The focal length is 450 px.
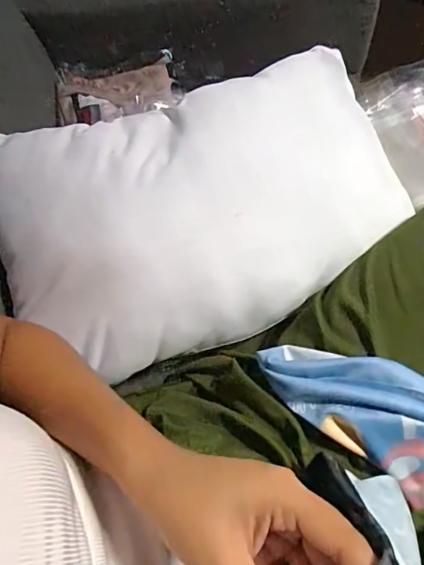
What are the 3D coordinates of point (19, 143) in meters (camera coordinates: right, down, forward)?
(-0.194, -0.140, 0.451)

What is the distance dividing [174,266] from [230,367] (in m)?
0.13

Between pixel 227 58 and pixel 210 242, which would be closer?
pixel 210 242

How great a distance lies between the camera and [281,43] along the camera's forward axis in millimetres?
708

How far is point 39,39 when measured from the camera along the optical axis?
64.6 centimetres

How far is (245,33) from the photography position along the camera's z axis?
67.5 centimetres

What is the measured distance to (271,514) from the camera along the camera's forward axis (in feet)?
0.72

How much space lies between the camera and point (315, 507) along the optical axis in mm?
215

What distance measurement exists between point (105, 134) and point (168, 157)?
0.239ft

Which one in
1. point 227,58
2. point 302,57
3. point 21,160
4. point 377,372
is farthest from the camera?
point 227,58

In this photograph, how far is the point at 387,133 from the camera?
2.009 feet

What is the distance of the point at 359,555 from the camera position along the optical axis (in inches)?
7.81

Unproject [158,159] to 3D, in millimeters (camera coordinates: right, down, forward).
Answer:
(-52, -119, 430)

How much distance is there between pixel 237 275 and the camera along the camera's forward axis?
44.8 cm

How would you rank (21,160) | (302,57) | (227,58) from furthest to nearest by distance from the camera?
(227,58)
(302,57)
(21,160)

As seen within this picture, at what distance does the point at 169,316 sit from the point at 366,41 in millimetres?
595

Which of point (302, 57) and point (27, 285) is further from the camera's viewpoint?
point (302, 57)

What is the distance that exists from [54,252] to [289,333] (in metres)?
0.25

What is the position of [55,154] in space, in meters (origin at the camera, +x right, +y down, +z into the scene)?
(-0.155, -0.127, 0.442)

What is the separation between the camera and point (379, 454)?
0.40 meters

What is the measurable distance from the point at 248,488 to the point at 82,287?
0.832 ft

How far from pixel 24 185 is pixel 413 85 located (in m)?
0.54

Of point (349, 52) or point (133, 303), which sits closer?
point (133, 303)
